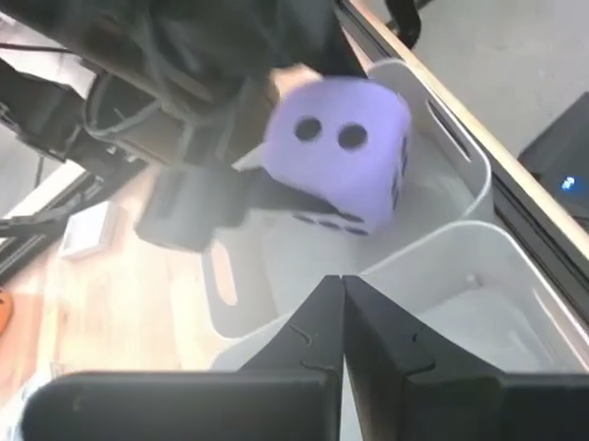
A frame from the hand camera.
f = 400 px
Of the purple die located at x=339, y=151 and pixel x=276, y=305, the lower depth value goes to the purple die located at x=339, y=151.
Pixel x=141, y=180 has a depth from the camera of 54.7 centimeters.
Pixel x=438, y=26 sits 150.7 centimeters from the camera.
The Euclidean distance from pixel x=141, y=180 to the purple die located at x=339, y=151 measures 40.3 centimeters.
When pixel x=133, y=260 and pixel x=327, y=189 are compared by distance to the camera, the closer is pixel x=327, y=189.
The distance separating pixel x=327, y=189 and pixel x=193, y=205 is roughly 8.2 centimeters.
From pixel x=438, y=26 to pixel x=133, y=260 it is 150.1 centimeters.
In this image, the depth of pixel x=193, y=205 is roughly 16.0 centimeters.
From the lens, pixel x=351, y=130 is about 22.1 centimeters away.
